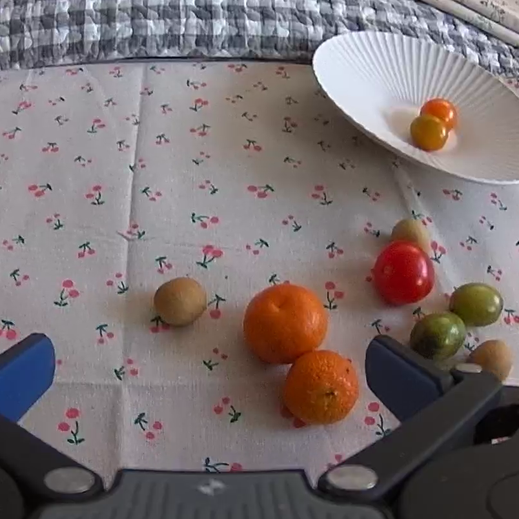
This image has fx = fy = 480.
Q1. If this photo were mirrored left-to-right, would the bigger orange at [284, 321] then appear to the right of the red tomato at [403, 271]? Return JSON.
A1. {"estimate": "yes"}

Q2. Is it wrong to say the brown fruit at [179, 301] isn't to the left of the bigger orange at [284, 321]? Return JSON.
A2. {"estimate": "yes"}

Q3. As a shutter curtain closes across the frame starting from the left, which is hidden last, the brown fruit at [179, 301] or the red tomato at [403, 271]? Return JSON.
A3. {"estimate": "the red tomato"}

